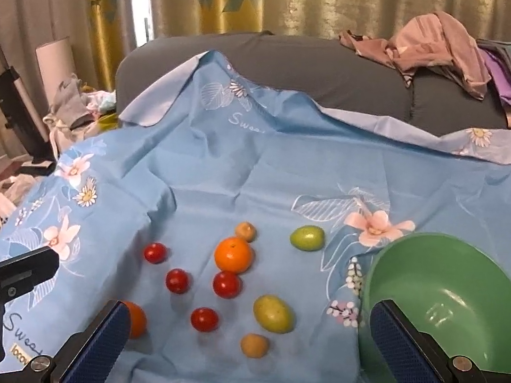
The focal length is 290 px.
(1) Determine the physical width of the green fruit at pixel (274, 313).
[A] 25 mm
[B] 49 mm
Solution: [B]
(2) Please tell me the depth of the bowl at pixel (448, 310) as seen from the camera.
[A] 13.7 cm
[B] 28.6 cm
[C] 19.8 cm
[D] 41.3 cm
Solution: [B]
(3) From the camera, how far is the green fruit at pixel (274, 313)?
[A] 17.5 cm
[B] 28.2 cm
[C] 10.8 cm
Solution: [B]
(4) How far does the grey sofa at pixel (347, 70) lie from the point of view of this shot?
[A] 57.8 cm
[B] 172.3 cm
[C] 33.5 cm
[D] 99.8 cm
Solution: [A]
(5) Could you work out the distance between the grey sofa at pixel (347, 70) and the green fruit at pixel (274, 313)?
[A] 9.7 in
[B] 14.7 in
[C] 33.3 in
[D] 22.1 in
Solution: [D]
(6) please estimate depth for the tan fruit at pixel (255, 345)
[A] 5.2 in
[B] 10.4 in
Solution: [B]
